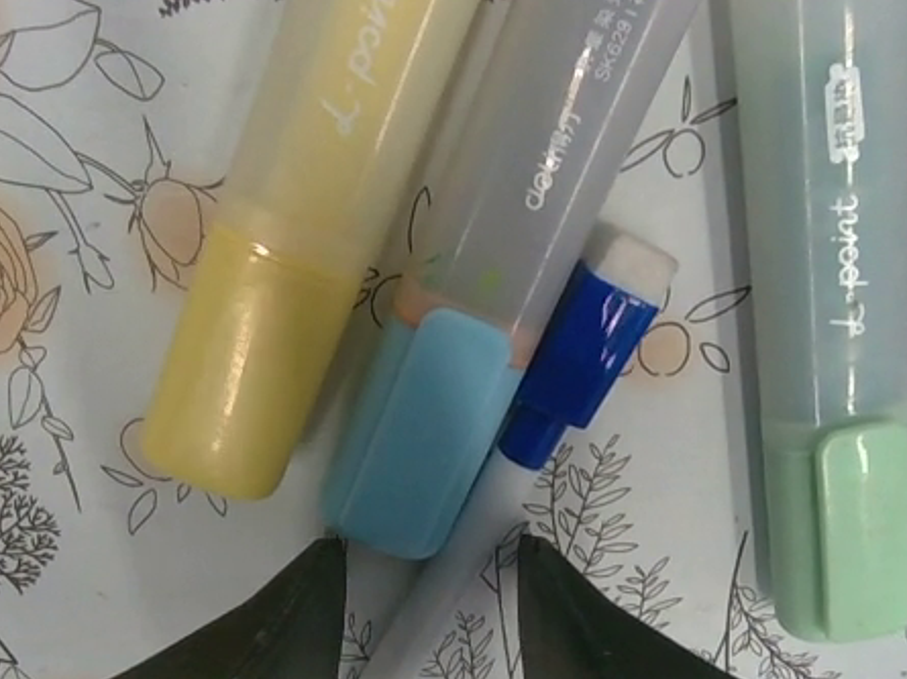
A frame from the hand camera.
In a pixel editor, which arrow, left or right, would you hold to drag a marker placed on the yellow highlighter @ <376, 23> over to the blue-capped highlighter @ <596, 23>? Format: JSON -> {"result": "right"}
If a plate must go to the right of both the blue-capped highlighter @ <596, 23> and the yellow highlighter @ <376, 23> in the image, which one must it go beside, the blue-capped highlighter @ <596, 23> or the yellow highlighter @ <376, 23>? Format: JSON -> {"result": "the blue-capped highlighter"}
